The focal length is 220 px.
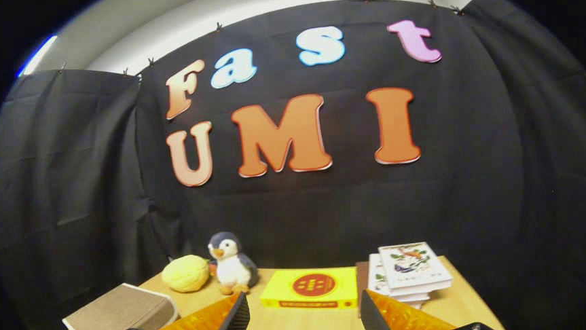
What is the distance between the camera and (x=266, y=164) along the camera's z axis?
840 mm

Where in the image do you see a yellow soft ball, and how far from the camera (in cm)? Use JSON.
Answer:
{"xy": [186, 272], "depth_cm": 56.6}

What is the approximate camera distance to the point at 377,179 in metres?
0.722

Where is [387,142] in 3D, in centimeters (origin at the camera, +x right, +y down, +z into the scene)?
(31.7, -9.9, 71.2)

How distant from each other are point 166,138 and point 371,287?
1165 mm

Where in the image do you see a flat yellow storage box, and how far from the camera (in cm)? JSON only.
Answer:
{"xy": [311, 288], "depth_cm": 49.0}

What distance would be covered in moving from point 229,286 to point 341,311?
0.348m

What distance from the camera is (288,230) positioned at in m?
0.816

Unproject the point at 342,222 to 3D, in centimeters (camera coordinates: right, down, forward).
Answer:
(17.8, 23.2, 75.6)

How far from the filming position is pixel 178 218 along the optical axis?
3.457 feet

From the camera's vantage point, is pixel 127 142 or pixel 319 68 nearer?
pixel 319 68

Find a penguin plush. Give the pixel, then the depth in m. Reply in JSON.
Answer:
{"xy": [231, 263], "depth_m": 0.590}

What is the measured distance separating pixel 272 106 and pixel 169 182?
69.2 centimetres

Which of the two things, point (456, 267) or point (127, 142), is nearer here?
point (456, 267)

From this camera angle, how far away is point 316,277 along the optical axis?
549mm

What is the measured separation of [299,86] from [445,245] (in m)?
0.874

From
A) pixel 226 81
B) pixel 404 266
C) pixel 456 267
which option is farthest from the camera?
pixel 226 81

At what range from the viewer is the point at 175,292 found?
1.782 ft

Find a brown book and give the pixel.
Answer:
(120, 314)

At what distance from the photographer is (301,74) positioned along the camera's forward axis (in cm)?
79.9

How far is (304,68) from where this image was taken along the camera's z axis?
2.612 ft
